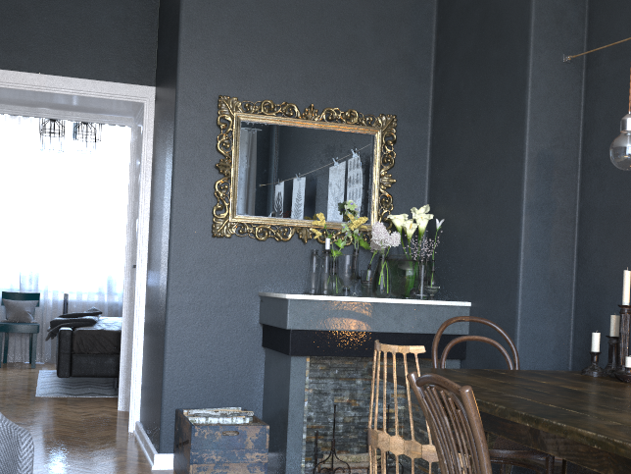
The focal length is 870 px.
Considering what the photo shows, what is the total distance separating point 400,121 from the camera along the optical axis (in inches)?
201

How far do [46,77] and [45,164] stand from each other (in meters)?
4.59

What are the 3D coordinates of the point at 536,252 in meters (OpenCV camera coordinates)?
(1.04, 0.07, 4.09)

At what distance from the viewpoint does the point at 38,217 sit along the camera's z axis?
990cm

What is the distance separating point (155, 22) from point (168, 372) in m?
2.47

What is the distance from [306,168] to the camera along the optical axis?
4907 mm

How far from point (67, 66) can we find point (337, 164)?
6.52 feet

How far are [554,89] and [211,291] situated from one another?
6.76ft

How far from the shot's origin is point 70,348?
7270 mm

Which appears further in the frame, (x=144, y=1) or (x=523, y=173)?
(x=144, y=1)

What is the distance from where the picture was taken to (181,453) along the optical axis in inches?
171

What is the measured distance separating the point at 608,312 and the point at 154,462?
2.46 m

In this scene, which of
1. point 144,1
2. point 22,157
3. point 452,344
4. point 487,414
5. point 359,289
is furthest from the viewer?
point 22,157

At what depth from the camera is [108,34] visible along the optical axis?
18.9 ft

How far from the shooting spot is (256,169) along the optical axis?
4827 mm

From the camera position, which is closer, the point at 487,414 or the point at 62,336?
the point at 487,414

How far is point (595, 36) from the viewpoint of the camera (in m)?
4.14

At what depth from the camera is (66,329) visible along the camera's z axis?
7.28m

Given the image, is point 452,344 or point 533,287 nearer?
point 452,344

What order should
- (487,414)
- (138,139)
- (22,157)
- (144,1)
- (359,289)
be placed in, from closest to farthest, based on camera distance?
(487,414) → (359,289) → (144,1) → (138,139) → (22,157)

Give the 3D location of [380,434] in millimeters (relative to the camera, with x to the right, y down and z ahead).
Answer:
(203, 614, 2677)

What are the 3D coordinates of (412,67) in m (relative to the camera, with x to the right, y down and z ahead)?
(0.57, -0.99, 5.14)

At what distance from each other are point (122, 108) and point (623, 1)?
3663 millimetres
